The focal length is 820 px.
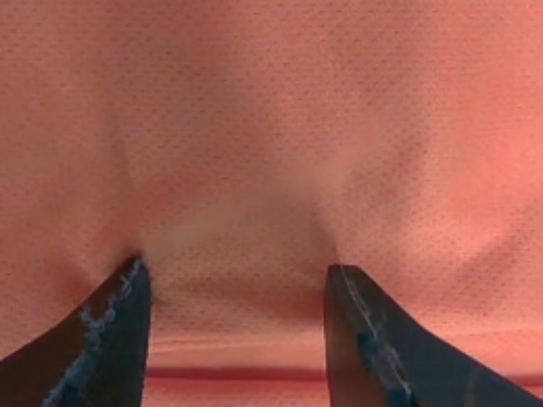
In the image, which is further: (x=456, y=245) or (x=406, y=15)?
(x=456, y=245)

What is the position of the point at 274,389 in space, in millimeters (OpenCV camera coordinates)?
(1, 37, 164)

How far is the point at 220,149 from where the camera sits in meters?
0.14

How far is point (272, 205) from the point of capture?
5.59 inches

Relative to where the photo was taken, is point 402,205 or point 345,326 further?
point 402,205

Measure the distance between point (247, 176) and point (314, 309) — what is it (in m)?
0.03

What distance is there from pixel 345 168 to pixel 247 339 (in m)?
0.04

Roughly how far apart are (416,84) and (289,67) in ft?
0.07

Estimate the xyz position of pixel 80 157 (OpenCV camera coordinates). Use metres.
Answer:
(-0.031, -0.008, 0.134)

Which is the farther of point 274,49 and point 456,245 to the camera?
point 456,245

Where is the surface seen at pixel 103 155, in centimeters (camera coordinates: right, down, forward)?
(-2.8, -0.8, 13.4)

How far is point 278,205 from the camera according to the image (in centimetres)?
14.2

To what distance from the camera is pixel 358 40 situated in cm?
13.1

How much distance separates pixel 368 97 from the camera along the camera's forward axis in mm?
136

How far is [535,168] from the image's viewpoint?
14.5 cm

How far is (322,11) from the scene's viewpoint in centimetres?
12.8

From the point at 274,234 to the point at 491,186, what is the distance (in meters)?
0.04

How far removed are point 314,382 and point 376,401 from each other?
0.07 metres

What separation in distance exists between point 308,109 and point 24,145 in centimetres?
4.7

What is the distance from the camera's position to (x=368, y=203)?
14.5cm

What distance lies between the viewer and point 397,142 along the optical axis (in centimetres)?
14.1
